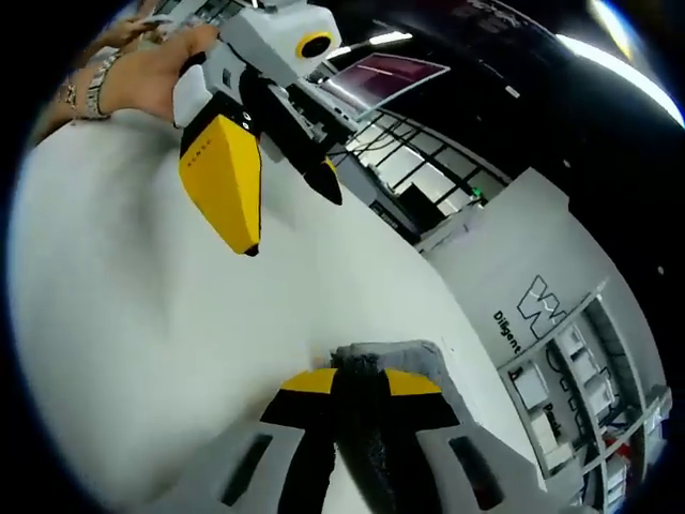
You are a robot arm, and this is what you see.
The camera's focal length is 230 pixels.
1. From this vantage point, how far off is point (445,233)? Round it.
Approximately 245 cm.
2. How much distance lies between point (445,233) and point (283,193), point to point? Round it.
Approximately 248 cm.
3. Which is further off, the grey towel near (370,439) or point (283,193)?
Point (283,193).
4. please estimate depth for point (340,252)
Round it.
Approximately 28 cm.
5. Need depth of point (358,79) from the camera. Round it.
Approximately 42 cm.
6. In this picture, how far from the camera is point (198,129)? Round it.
Approximately 7 cm.
